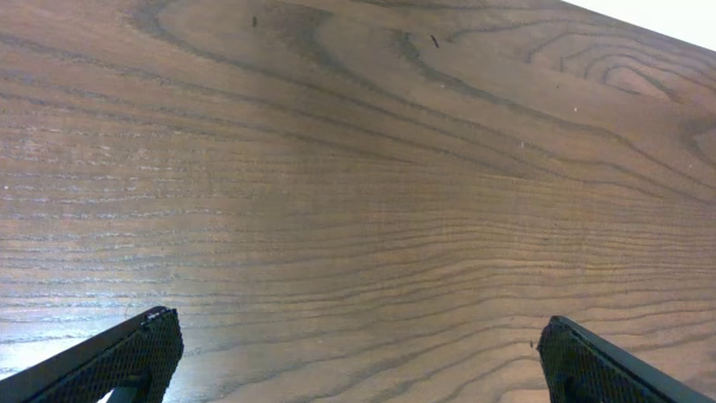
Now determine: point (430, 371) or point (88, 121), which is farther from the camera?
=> point (430, 371)
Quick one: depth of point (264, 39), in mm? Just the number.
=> 256
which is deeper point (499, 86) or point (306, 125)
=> point (499, 86)
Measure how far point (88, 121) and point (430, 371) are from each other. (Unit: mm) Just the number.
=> 285
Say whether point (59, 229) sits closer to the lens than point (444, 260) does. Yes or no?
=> yes
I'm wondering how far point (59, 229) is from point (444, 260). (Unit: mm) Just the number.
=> 253
